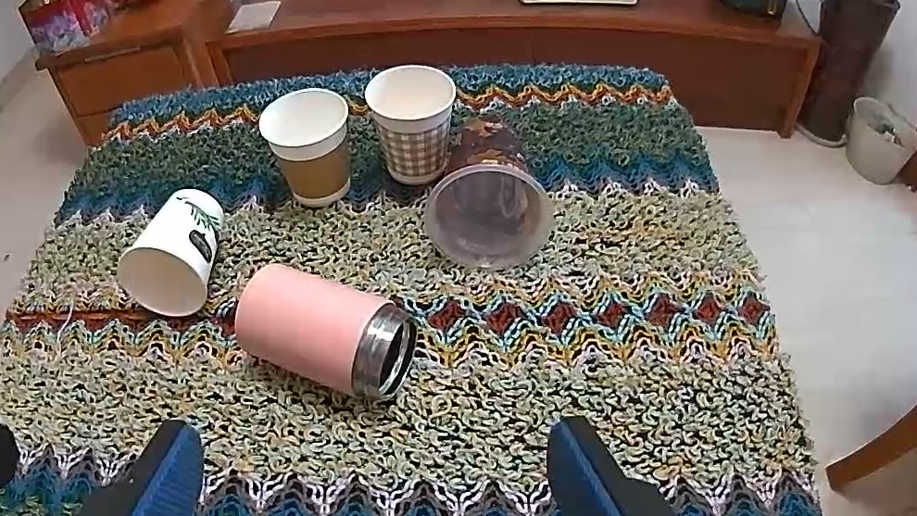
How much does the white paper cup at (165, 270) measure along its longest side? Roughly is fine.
about 100 mm
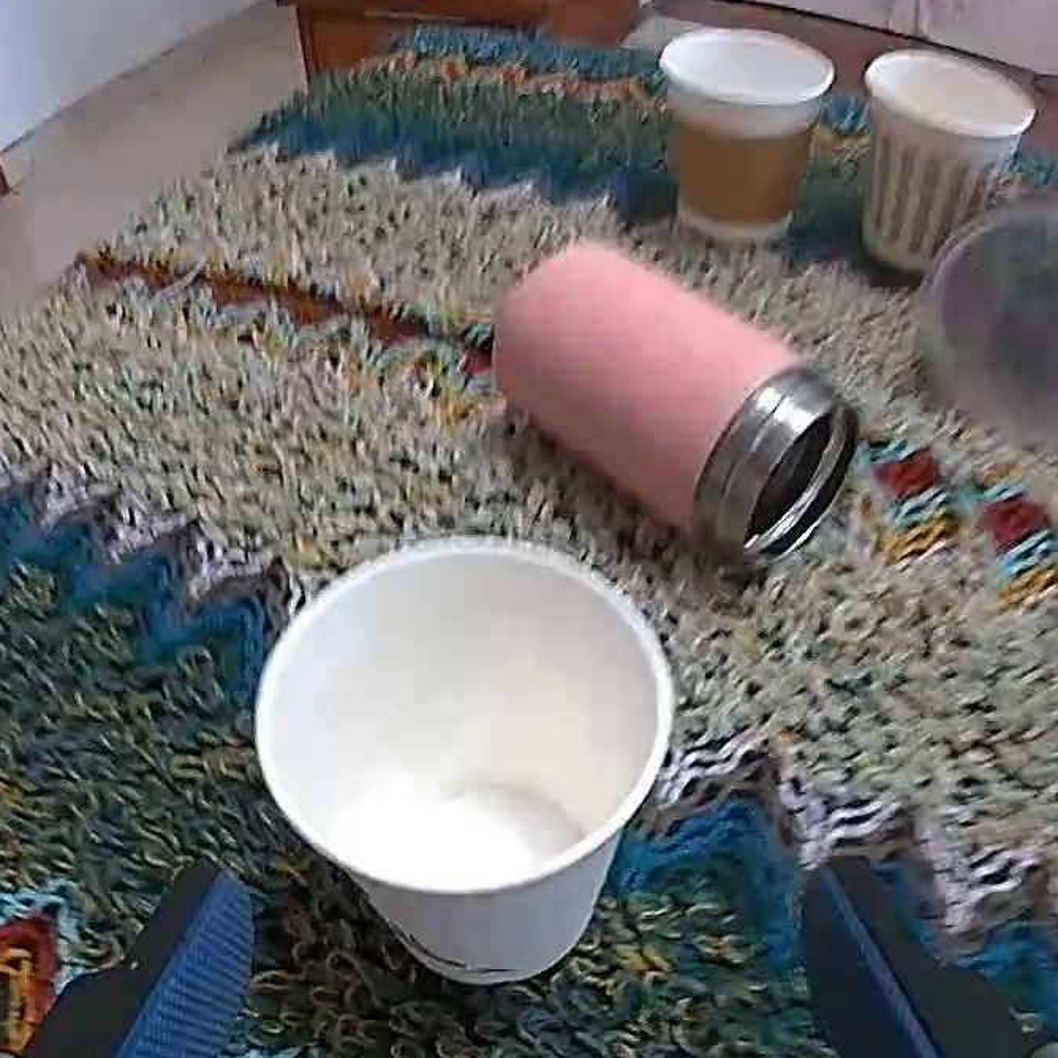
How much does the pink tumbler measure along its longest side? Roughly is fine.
about 119 mm
